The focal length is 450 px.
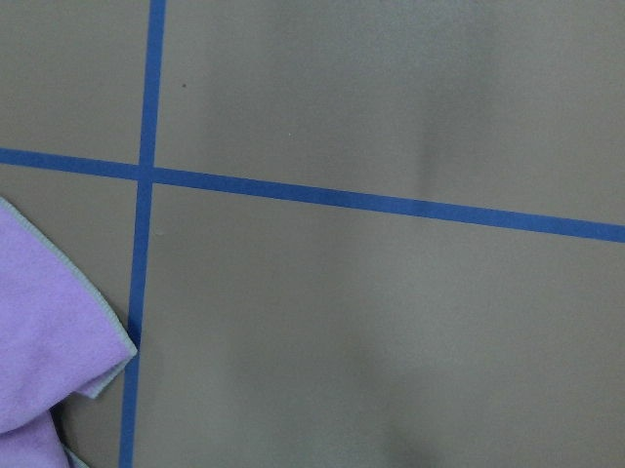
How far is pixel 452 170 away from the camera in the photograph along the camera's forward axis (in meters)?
0.270

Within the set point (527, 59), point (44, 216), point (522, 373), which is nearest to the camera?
point (527, 59)

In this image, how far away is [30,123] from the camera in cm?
29.5

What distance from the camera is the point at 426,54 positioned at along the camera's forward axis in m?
0.263

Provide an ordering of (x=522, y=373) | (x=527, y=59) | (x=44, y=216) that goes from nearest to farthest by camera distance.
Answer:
(x=527, y=59), (x=522, y=373), (x=44, y=216)

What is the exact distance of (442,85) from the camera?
264 mm

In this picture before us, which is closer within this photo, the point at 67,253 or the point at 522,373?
the point at 522,373

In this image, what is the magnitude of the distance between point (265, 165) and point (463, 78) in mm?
128

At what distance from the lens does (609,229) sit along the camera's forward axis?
265 mm

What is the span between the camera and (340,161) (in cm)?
27.6

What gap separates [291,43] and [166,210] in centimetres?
13.0

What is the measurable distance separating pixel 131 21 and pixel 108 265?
157mm

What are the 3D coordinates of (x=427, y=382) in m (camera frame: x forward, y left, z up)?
(0.290, -0.073, -0.097)

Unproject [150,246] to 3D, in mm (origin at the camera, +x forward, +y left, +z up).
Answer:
(298, 107, -9)

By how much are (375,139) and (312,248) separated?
0.077 meters

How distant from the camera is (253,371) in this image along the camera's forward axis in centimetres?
30.2

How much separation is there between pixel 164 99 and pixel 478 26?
0.192m

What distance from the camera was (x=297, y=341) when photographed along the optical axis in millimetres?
295

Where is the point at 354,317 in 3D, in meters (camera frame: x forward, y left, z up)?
(0.289, -0.026, -0.054)

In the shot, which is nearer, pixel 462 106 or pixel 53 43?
pixel 462 106

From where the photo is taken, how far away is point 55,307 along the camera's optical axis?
300mm

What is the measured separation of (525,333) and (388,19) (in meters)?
0.207

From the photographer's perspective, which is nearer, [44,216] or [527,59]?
[527,59]
